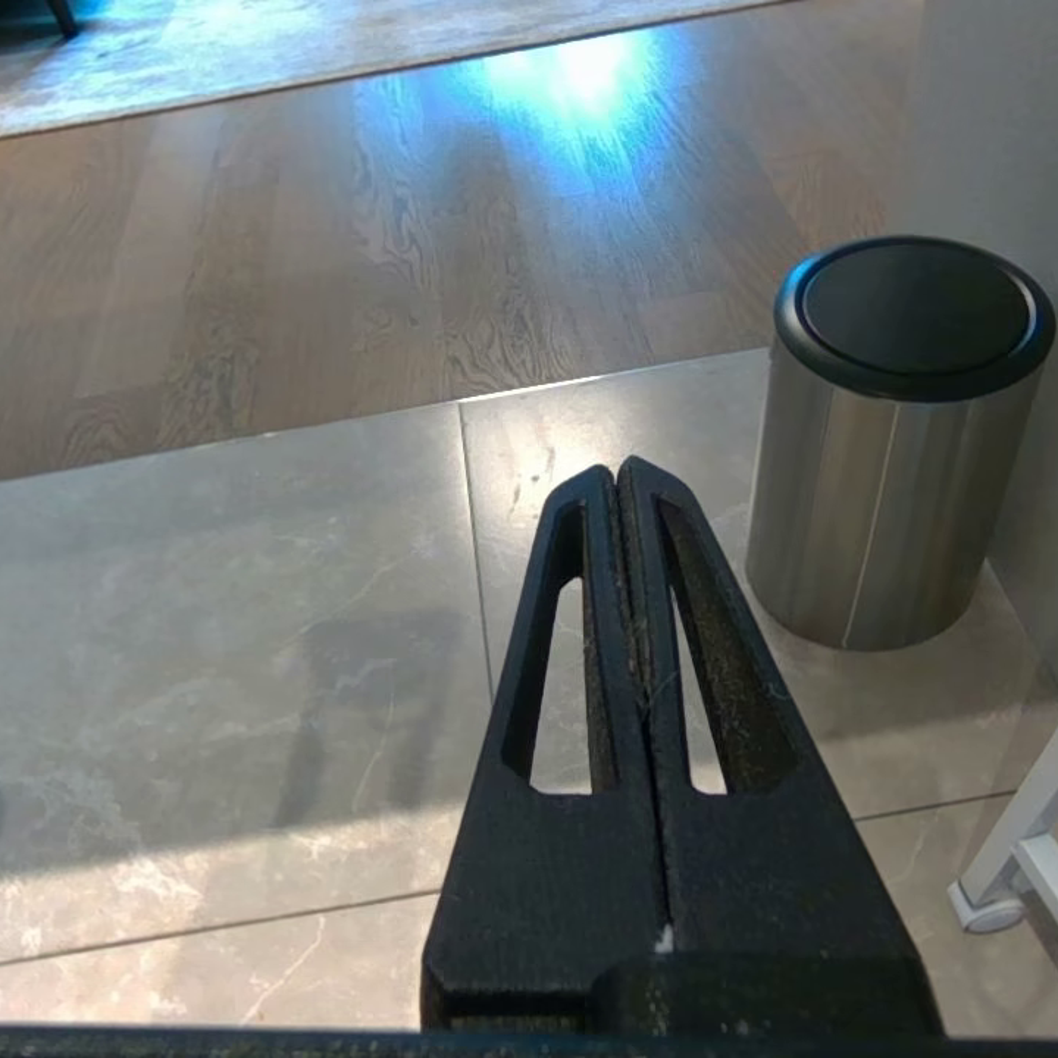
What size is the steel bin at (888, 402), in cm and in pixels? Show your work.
Physical span ≈ 36.3 cm
Endpoints: (814, 641), (940, 238)
Span in the image = √((940 - 814)² + (641 - 238)²) = 422 px
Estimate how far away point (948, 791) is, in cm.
77.6
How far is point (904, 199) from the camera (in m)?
0.96
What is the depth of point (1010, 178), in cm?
76.8
